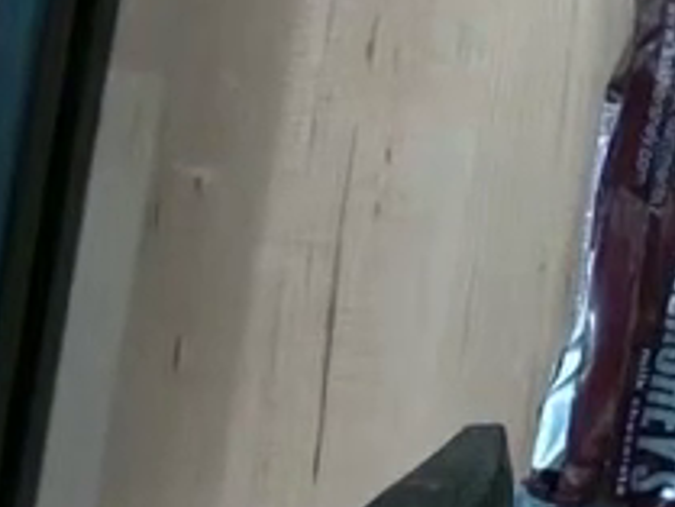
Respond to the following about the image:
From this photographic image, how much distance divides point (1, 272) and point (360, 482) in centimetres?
5.3

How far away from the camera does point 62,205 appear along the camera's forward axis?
147 mm

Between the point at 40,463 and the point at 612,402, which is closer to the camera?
the point at 612,402

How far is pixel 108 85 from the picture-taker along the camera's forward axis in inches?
6.01

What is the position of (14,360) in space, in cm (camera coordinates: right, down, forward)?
(-4.0, 1.4, 14.2)

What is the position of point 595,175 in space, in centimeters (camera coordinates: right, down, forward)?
(3.3, -1.0, 13.3)

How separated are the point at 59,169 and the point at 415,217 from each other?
0.046m

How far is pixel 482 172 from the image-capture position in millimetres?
143

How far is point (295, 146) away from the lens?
0.148 metres

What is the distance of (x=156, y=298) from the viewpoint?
151mm

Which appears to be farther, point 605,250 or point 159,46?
point 159,46

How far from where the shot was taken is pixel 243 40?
0.490 ft

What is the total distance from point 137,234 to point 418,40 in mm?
47

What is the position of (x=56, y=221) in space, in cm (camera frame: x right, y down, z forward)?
(-3.6, -0.4, 14.6)

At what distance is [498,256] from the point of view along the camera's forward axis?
14.2 cm

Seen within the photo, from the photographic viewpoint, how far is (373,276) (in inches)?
5.72

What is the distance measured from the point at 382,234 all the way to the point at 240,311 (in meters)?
0.022

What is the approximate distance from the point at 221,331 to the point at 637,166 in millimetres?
61

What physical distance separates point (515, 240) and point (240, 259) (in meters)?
0.038

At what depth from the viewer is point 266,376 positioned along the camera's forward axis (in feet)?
0.484
